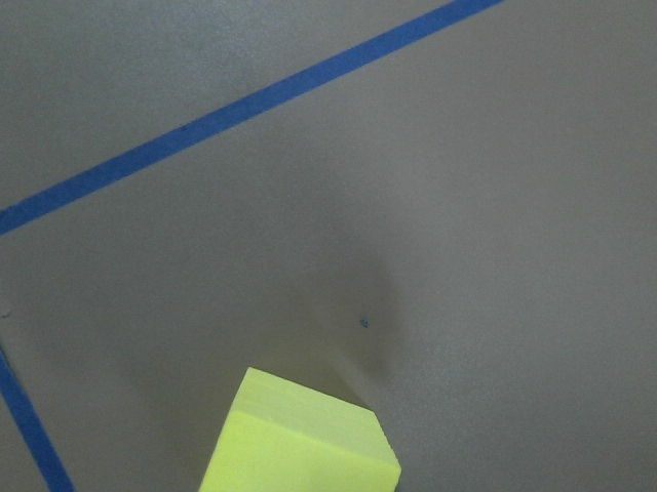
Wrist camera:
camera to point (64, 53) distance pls Depth: 21.3 centimetres.
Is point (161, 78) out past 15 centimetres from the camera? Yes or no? Yes
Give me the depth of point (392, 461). It's 16.4 centimetres away.
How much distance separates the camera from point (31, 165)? About 21.2 centimetres from the camera.
